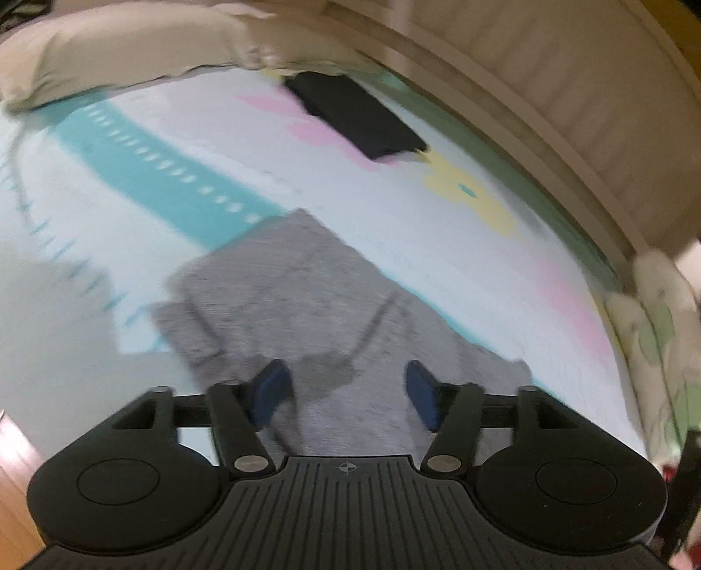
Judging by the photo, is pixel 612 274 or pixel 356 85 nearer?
pixel 356 85

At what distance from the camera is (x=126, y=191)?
0.628 feet

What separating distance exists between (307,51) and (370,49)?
0.467 metres

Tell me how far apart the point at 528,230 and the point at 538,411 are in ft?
2.516

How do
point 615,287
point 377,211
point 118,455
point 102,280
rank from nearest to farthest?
point 118,455 < point 102,280 < point 377,211 < point 615,287

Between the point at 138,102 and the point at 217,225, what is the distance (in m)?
0.228

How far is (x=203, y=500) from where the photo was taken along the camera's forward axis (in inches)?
1.93

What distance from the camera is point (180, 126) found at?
0.277 m

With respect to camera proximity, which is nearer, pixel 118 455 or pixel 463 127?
pixel 118 455

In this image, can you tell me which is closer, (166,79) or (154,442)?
(154,442)

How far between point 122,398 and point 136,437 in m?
0.080

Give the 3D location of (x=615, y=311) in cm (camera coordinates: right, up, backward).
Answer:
(81.3, -4.9, -74.1)

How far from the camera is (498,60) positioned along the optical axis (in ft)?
2.933

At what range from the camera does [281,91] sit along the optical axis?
1.585ft

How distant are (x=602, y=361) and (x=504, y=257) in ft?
1.021

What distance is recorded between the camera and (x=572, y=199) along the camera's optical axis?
104.7cm

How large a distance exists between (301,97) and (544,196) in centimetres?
105.1

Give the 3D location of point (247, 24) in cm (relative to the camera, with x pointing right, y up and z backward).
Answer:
(-20.5, 55.8, -47.8)

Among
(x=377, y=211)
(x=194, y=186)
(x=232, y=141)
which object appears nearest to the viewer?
(x=194, y=186)

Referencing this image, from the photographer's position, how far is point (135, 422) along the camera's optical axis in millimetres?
71

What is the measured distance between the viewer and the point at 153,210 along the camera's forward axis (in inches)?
7.71

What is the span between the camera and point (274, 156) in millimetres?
325

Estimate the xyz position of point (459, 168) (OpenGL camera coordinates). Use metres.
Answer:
(0.269, 0.303, -0.708)
